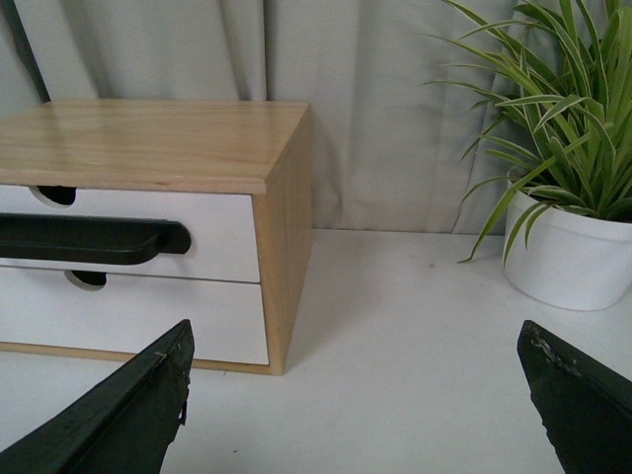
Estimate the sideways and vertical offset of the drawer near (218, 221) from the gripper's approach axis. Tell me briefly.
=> Shift 82 mm left and 66 mm down.
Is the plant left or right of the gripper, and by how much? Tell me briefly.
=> Just about 253 mm right.
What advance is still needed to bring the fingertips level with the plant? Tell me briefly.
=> Still 343 mm.
